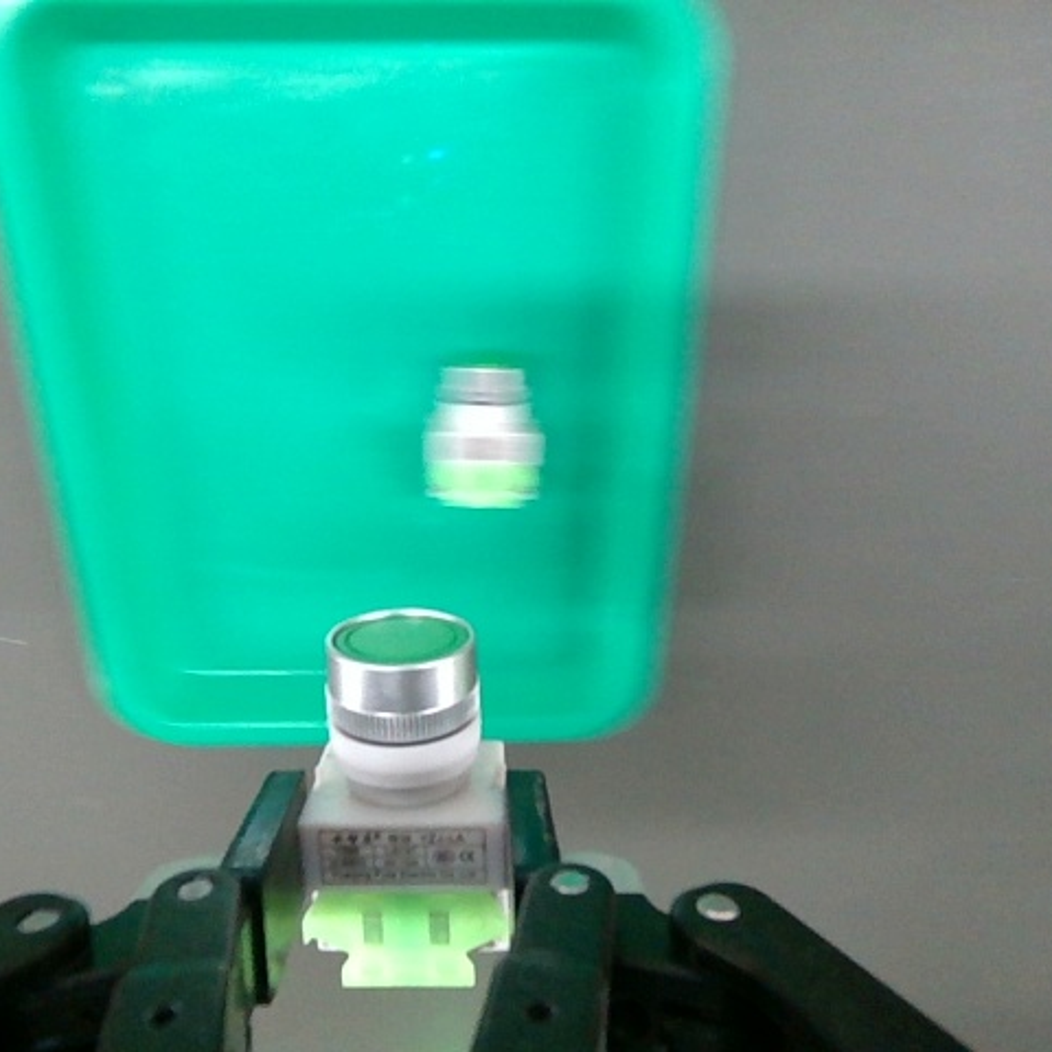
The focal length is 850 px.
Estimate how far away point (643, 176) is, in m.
0.323
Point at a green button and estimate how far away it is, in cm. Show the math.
Position in the image: (402, 636)
Endpoints: (336, 645), (469, 633)
Apparent span = sqrt((469 - 336)^2 + (645 - 633)^2) = 134 px
Actual span ≈ 2.4 cm
Distance from the camera = focal length * actual span / apparent span = 850 * 2.4 / 134 = 15.2 cm
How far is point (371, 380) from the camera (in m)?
0.374
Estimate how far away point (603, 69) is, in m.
0.321
